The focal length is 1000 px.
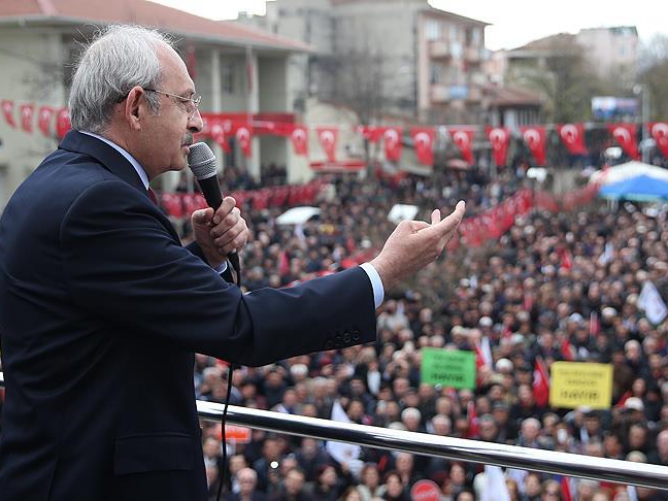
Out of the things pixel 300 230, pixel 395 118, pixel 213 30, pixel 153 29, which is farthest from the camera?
pixel 395 118

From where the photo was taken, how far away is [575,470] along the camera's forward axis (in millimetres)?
2039

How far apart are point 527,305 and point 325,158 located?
3134 cm

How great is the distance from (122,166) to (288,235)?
21.3 metres

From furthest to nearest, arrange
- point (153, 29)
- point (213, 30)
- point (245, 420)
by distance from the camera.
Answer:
point (213, 30), point (245, 420), point (153, 29)

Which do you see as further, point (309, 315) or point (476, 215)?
point (476, 215)

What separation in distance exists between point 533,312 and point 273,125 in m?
15.3

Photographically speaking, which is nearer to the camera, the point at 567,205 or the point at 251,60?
the point at 567,205

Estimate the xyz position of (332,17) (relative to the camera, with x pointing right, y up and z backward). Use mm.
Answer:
(-87, 13398, -57448)

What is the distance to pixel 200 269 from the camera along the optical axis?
1.68m

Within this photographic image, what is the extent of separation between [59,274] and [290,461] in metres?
3.28

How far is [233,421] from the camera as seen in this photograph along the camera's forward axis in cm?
241

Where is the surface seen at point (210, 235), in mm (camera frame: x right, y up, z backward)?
(-256, 31, -2087)

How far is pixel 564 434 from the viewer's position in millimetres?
7327

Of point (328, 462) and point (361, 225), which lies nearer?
point (328, 462)

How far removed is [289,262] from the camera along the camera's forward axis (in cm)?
1889

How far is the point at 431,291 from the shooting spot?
15445 mm

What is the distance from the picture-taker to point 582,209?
92.0 ft

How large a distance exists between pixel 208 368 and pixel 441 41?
170 feet

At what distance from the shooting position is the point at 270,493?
436cm

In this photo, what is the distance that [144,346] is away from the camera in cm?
173

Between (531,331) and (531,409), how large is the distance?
12.7ft

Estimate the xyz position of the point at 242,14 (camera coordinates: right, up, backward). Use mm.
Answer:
(-4865, 12568, -53500)
